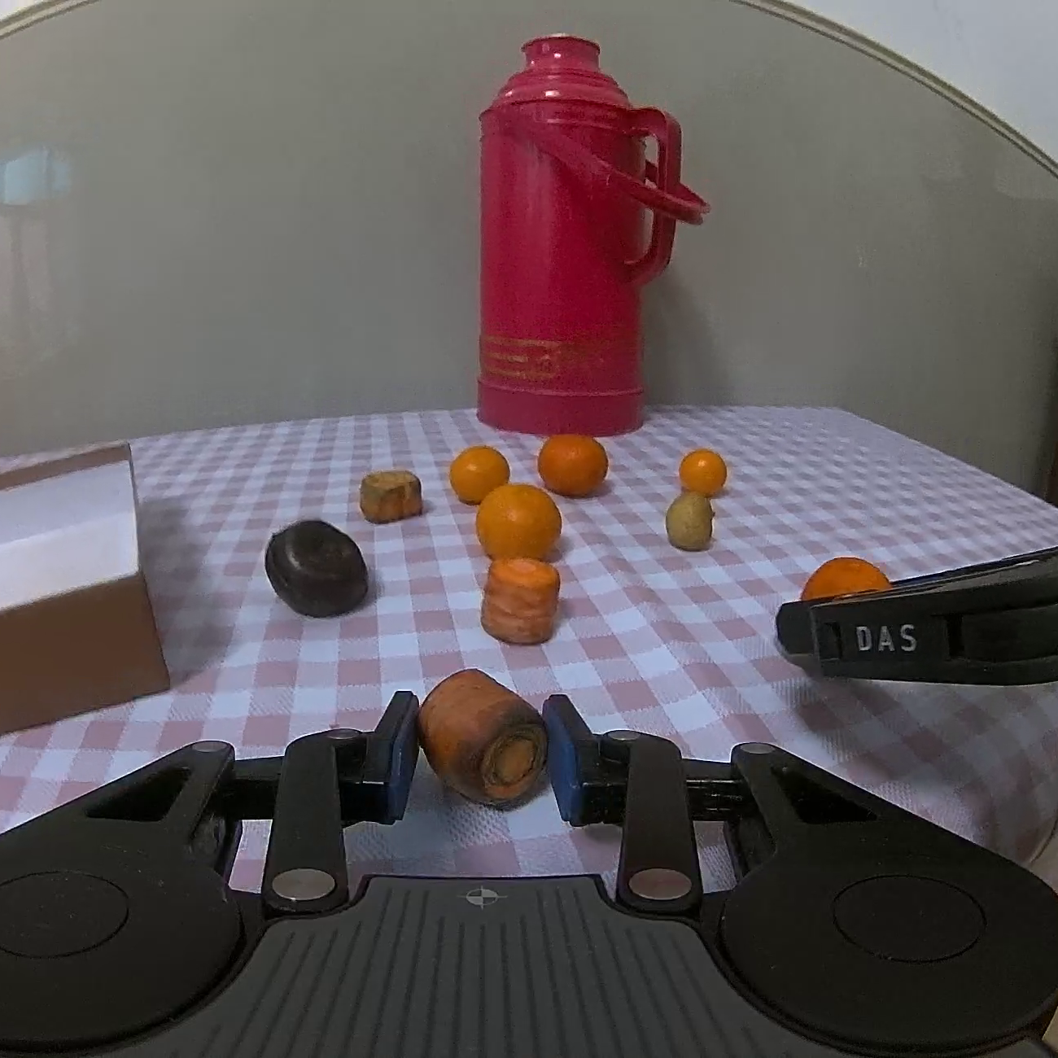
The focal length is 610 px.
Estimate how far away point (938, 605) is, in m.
0.11
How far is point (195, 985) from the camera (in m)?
0.04
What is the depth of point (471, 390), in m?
0.61
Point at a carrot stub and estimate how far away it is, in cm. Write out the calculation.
Pixel: (483, 749)
Endpoints: (453, 791), (517, 694)
Apparent size = √((517 − 453)² + (791 − 694)²) = 116 px
Physical size ≈ 2.7 cm
Depth = focal length × physical size ÷ apparent size = 610 × 2.7 ÷ 116 = 14.2 cm
